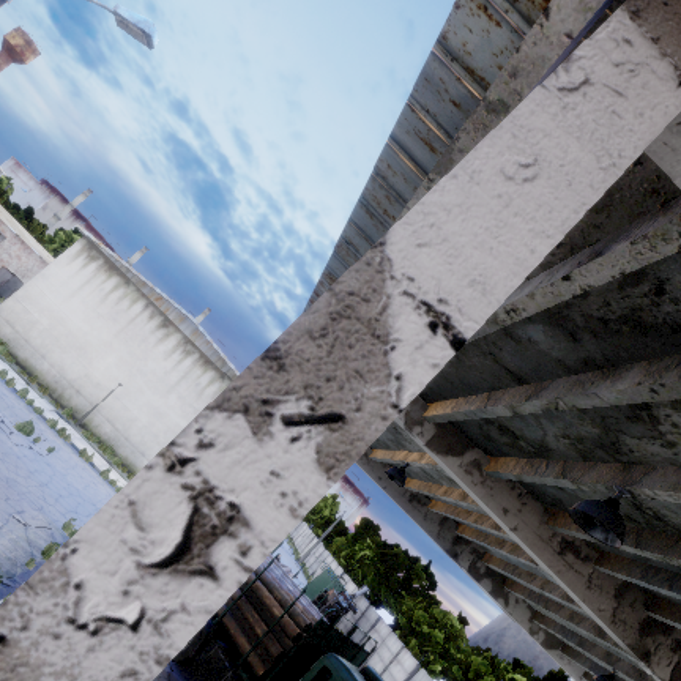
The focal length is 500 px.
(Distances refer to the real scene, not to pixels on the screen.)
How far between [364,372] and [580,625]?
12.9 m

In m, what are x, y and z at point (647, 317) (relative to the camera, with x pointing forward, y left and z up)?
(3.45, -2.02, 0.13)

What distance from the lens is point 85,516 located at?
1739 centimetres

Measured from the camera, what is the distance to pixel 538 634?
1434 centimetres

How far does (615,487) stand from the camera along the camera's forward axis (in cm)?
503

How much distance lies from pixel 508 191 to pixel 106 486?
24909 mm

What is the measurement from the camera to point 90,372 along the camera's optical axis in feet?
94.3

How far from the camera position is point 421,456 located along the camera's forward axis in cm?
1059

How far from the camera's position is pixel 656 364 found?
3626 millimetres

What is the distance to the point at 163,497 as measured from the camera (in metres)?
1.23

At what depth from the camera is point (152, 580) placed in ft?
3.89

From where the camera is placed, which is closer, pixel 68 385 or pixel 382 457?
pixel 382 457

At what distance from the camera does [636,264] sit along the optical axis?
279cm

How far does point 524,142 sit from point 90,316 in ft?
104

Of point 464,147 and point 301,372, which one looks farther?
point 464,147

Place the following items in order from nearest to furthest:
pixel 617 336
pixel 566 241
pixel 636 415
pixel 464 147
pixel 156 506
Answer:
1. pixel 156 506
2. pixel 464 147
3. pixel 566 241
4. pixel 617 336
5. pixel 636 415

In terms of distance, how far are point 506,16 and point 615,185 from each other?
1031mm

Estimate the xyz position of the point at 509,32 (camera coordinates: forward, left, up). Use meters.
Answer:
(2.64, -0.82, 1.49)

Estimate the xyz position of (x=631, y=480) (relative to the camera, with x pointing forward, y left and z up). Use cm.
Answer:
(492, -281, -138)

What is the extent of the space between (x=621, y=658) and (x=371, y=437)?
44.8ft

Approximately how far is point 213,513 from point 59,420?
93.5ft

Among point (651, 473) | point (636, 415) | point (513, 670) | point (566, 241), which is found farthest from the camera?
point (513, 670)

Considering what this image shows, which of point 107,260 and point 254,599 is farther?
point 107,260
